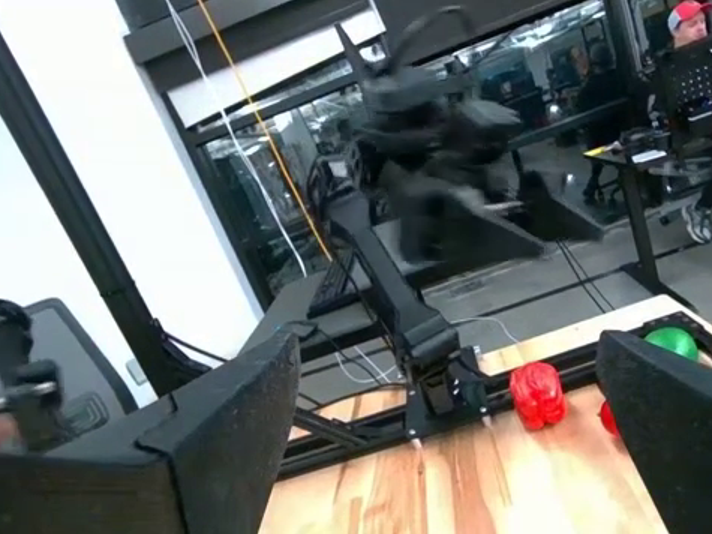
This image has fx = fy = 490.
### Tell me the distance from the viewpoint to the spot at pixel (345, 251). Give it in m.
0.786 metres

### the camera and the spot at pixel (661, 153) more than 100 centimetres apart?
yes

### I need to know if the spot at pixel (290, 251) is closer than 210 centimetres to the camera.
no

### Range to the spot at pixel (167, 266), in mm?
3226 millimetres

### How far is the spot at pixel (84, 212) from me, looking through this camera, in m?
0.668 metres

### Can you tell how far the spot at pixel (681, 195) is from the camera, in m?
3.169 metres

